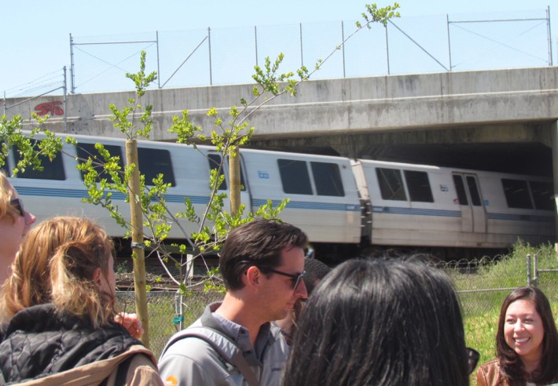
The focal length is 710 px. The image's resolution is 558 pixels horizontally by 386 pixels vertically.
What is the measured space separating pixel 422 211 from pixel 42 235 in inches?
688

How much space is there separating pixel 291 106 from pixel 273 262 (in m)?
17.2

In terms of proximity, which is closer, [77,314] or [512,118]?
[77,314]

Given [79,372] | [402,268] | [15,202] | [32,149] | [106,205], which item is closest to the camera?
[402,268]

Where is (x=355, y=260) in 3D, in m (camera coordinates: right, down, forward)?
(0.20, 0.18, 1.84)

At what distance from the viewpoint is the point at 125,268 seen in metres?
14.5

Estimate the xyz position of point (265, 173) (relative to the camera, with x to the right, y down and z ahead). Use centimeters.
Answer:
(-32, -44, 1638)

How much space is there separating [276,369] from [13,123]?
21.3 ft

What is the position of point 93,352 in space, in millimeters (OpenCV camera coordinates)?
(-568, 491, 2184)

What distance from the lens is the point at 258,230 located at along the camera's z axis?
10.0 feet

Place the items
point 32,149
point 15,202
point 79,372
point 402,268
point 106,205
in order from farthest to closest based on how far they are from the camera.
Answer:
point 32,149 > point 106,205 > point 15,202 > point 79,372 > point 402,268

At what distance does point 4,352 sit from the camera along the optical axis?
227cm

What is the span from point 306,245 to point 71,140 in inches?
133

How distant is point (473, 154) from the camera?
2562 cm

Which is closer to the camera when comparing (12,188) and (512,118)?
(12,188)

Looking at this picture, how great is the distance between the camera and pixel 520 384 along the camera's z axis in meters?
3.95

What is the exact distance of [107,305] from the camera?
2.39 meters

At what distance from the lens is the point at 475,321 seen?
930cm

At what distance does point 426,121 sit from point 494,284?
28.9 ft

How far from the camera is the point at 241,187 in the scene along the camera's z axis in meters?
6.03

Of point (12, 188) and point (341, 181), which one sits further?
point (341, 181)

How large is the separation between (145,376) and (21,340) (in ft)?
1.41

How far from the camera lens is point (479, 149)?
79.8 ft
